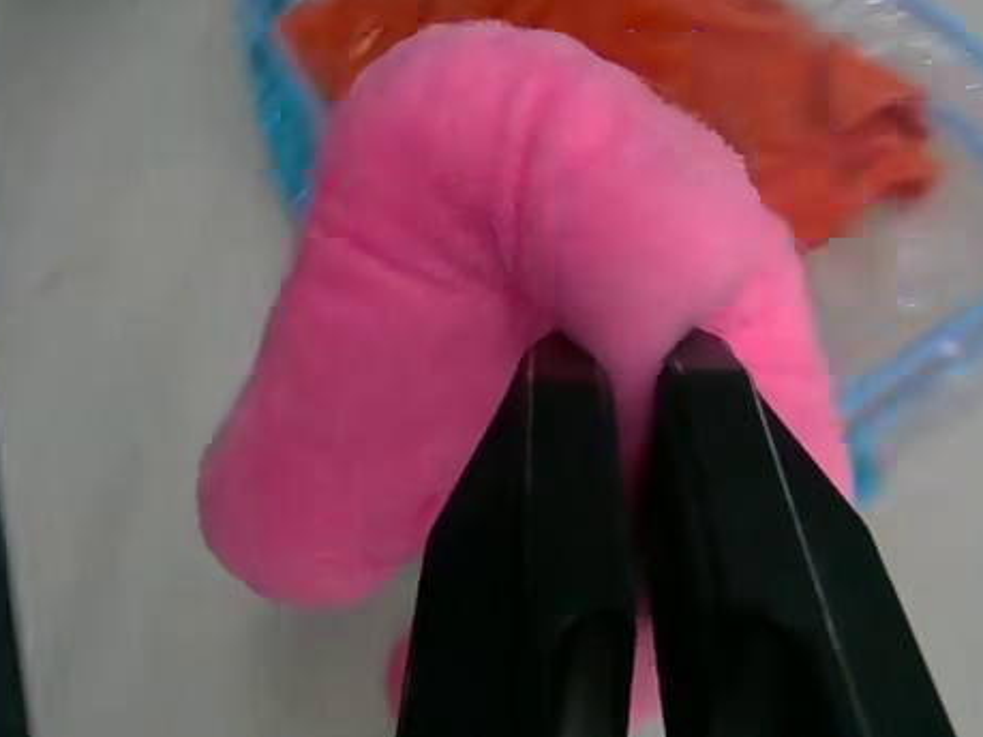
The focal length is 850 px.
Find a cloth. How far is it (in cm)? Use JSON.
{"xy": [515, 196], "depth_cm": 8.9}
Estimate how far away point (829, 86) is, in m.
0.270
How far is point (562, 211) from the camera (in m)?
0.085
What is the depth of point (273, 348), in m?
0.112
